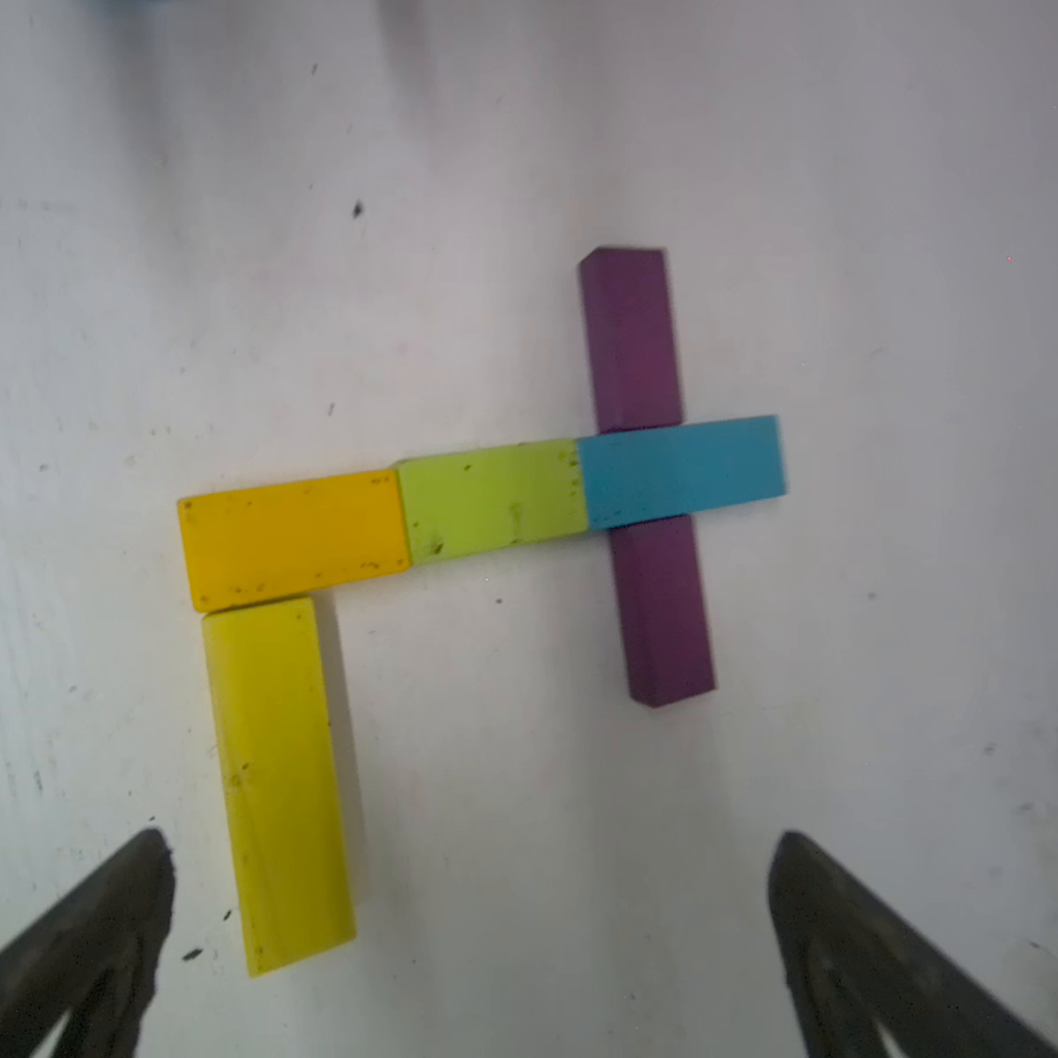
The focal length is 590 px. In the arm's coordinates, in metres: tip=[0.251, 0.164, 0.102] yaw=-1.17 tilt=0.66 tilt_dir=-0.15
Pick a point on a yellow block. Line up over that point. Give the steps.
Yellow block: at (279, 778)
Where the gripper would land: (340, 724)
Error right in the image ≈ -0.020 m
Error up in the image ≈ -0.010 m
Image right, in the arm's axes = (cos(yaw), sin(yaw)) = (cos(-1.17), sin(-1.17)) = (0.390, -0.921)
Image up, in the arm's axes = (-sin(yaw), cos(yaw)) = (0.921, 0.390)
Move = error right × image right + error up × image up = -0.020 × (0.390, -0.921) + (-0.010) × (0.921, 0.390) = (-0.017, 0.015) m
New position = tip + move = (0.251, 0.164) + (-0.017, 0.015) = (0.234, 0.179) m
Length of the move = √((-0.017)² + 0.015²) = 0.023 m
Lined up before moving (within 0.02 m)? 0.023 ≥ 0.02, so no
